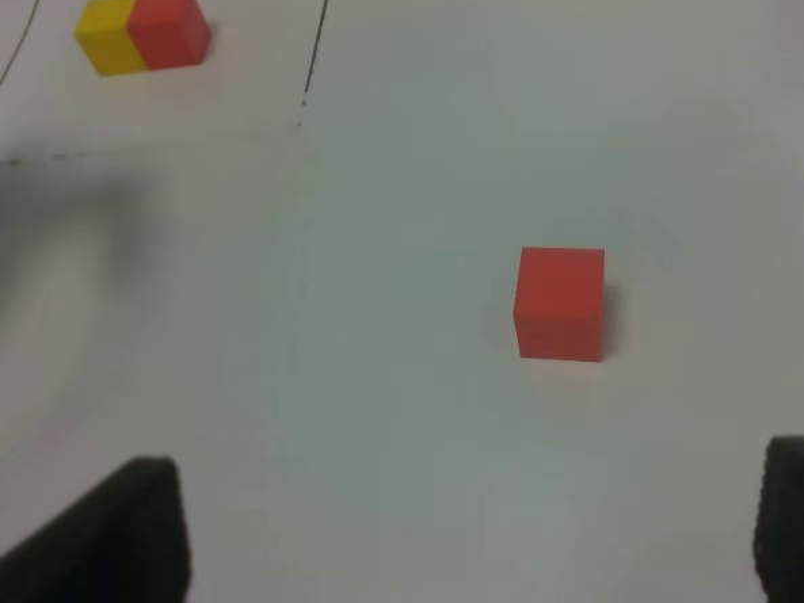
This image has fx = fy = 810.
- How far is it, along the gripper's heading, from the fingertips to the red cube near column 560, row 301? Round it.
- 0.24 m
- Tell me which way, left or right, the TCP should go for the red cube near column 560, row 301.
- right
